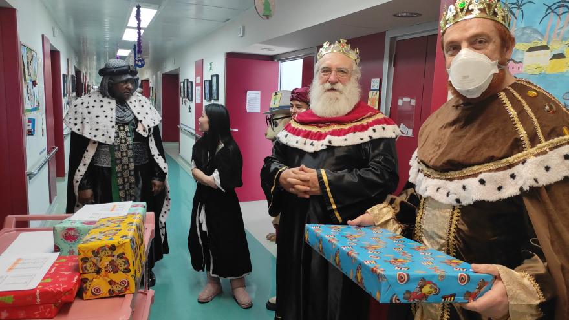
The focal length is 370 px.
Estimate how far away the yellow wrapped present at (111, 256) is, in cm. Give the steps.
Edge pixels: (111, 217), (111, 297)
Physical size ~ 21.5 cm
Size in pixels = 297 - 217 = 80 px
Depth = focal length * physical size / size in pixels = 370 * 21.5 / 80 = 99.4 cm
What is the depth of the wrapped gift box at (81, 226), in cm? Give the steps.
Edge pixels: (54, 243), (146, 202)
Physical size ~ 31.1 cm
Size in pixels = sqrt((146 - 54)**2 + (243 - 202)**2) = 101 px
Depth = focal length * physical size / size in pixels = 370 * 31.1 / 101 = 113.9 cm
